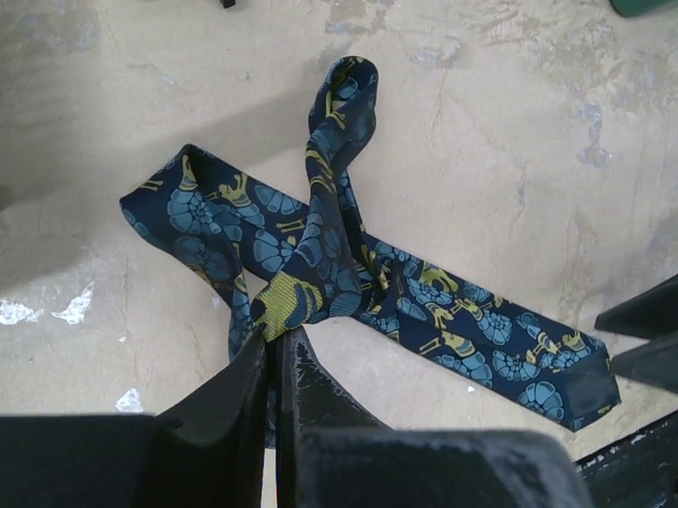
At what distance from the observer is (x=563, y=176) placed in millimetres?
397

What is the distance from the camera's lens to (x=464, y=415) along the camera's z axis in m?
0.365

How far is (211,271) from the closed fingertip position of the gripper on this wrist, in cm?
14.6

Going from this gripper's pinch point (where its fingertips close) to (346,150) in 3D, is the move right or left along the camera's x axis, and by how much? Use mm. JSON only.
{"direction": "right", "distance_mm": 23}

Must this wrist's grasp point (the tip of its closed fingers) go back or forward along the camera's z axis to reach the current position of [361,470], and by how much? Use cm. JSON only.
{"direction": "back", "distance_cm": 11.5}

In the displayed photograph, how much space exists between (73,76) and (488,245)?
12.64 inches

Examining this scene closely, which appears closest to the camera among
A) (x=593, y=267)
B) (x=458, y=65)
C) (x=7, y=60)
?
(x=7, y=60)

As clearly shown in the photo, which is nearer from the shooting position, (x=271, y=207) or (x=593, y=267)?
(x=271, y=207)

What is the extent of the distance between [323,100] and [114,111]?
0.452ft

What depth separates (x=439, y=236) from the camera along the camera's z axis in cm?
35.9

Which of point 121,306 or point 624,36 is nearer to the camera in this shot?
point 121,306

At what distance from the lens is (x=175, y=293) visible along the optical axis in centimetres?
29.5

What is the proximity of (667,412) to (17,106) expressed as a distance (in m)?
0.577

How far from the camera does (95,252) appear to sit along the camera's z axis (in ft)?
0.916

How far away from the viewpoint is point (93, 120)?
280 mm

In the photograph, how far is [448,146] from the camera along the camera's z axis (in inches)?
14.25

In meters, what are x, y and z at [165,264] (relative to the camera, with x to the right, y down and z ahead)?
(-0.115, 0.007, 0.293)

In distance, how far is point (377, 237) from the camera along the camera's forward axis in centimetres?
34.2

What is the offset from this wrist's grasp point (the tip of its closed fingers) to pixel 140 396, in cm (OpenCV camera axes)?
(-11.2, 6.7, 14.0)

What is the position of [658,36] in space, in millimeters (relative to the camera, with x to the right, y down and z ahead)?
(289, -197, 433)

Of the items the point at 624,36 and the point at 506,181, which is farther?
the point at 624,36

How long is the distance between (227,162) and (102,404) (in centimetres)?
17.8

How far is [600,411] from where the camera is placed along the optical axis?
1.299ft

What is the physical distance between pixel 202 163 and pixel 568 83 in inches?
12.39

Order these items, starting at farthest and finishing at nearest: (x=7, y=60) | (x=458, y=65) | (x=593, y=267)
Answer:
1. (x=593, y=267)
2. (x=458, y=65)
3. (x=7, y=60)

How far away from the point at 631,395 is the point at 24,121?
0.523 meters

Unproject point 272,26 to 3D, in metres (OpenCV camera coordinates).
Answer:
(-0.047, -0.160, 0.318)
